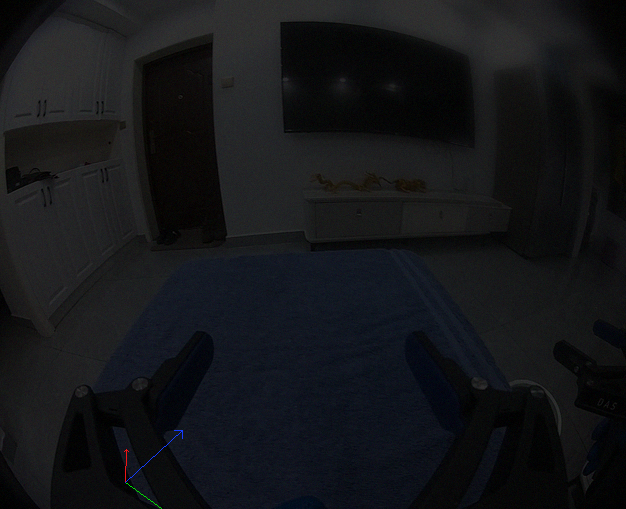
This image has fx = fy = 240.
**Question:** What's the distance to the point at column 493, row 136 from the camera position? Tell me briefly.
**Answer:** Roughly 1.51 metres from the viewpoint.

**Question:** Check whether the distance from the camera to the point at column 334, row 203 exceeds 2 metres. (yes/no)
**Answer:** No

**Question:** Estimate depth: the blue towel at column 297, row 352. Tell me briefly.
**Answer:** 0.31 metres.

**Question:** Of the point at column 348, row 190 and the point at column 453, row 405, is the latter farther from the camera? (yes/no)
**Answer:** No

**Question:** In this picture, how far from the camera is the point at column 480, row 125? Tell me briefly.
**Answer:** Roughly 1.46 metres.

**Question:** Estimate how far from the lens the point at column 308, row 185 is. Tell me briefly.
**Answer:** Estimated at 1.64 metres.

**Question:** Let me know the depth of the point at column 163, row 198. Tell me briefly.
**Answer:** It's 2.13 metres away.

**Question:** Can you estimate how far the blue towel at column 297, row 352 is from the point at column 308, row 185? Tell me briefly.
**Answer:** roughly 1.50 metres

